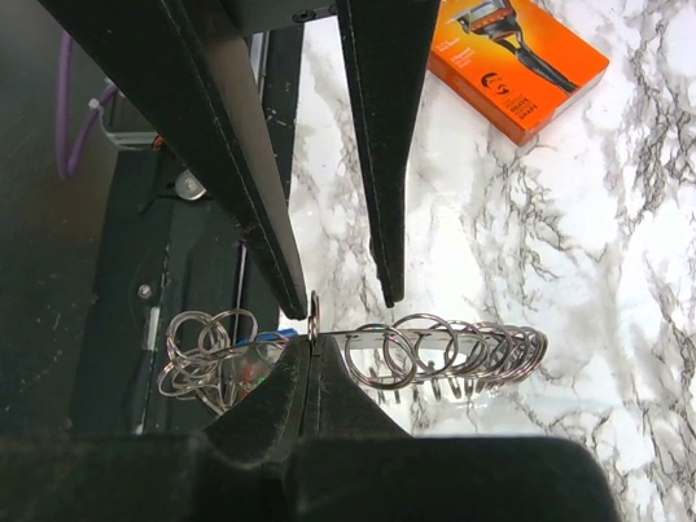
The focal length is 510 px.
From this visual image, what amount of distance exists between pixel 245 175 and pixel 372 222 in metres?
0.031

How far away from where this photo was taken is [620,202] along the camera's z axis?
417 millimetres

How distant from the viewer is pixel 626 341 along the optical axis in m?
0.380

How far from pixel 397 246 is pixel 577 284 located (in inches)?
12.63

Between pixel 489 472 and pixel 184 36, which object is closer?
pixel 489 472

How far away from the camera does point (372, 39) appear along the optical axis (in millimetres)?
88

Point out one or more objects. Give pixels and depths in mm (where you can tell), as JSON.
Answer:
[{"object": "orange razor box", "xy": [520, 51], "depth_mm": 446}, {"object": "wire", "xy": [314, 314]}]

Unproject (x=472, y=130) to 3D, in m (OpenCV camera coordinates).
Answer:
(0.108, -0.114, 0.450)

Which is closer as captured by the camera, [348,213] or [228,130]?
[228,130]

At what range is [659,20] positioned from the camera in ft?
1.553

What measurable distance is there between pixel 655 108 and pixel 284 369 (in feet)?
1.509

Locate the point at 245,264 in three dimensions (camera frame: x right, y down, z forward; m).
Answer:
(-0.087, 0.003, 0.429)

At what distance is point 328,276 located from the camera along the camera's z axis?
1.361 ft

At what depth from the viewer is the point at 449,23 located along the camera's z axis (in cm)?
46.2

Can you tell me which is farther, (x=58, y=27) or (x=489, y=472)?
(x=58, y=27)

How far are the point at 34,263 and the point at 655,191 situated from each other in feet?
1.734

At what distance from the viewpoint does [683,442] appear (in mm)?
354

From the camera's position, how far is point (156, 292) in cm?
41.8
